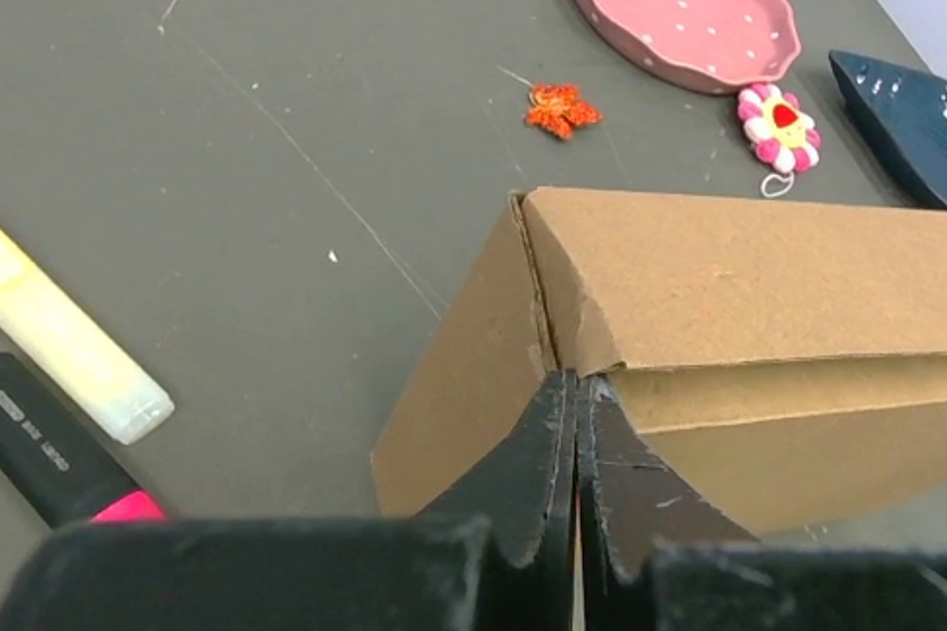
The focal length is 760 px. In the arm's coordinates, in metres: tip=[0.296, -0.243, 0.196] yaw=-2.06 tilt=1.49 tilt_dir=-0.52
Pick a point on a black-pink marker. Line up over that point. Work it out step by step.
Black-pink marker: at (22, 424)
Going straight down, the gripper lands at: (577, 392)
Gap right in the image ≈ -0.136 m
Gap up in the image ≈ 0.041 m, ignoring height (the point only appears below the landing spot because of the viewpoint)
Image right, in the arm's axes = (cos(yaw), sin(yaw)) = (cos(-2.06), sin(-2.06)) = (-0.470, -0.883)
Image up, in the arm's axes = (-sin(yaw), cos(yaw)) = (0.883, -0.470)
Move = gap right * image right + gap up * image up = -0.136 * (-0.470, -0.883) + 0.041 * (0.883, -0.470) = (0.100, 0.101) m
New position = tip + move = (0.296, -0.243) + (0.100, 0.101) = (0.396, -0.142) m
Distance to move = sqrt(0.100^2 + 0.101^2) = 0.142 m
Lined up before moving (within 0.02 m)? 0.142 >= 0.02, so no
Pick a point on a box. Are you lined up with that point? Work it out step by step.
Box: at (918, 327)
Going straight down, the gripper lands at: (577, 392)
Gap right in the image ≈ 0.082 m
Gap up in the image ≈ 0.028 m
Image right, in the arm's axes = (cos(yaw), sin(yaw)) = (cos(-2.06), sin(-2.06)) = (-0.470, -0.883)
Image up, in the arm's axes = (-sin(yaw), cos(yaw)) = (0.883, -0.470)
Move = gap right * image right + gap up * image up = 0.082 * (-0.470, -0.883) + 0.028 * (0.883, -0.470) = (-0.014, -0.086) m
New position = tip + move = (0.296, -0.243) + (-0.014, -0.086) = (0.282, -0.329) m
Distance to move = sqrt((-0.014)^2 + (-0.086)^2) = 0.087 m
Lined up (within 0.02 m)? 0.087 >= 0.02, so no
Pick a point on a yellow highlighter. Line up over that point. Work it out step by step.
Yellow highlighter: at (68, 346)
Going straight down, the gripper lands at: (577, 392)
Gap right in the image ≈ -0.133 m
Gap up in the image ≈ 0.073 m
Image right, in the arm's axes = (cos(yaw), sin(yaw)) = (cos(-2.06), sin(-2.06)) = (-0.470, -0.883)
Image up, in the arm's axes = (-sin(yaw), cos(yaw)) = (0.883, -0.470)
Move = gap right * image right + gap up * image up = -0.133 * (-0.470, -0.883) + 0.073 * (0.883, -0.470) = (0.127, 0.083) m
New position = tip + move = (0.296, -0.243) + (0.127, 0.083) = (0.423, -0.160) m
Distance to move = sqrt(0.127^2 + 0.083^2) = 0.152 m
Lined up before moving (within 0.02 m)? 0.152 >= 0.02, so no
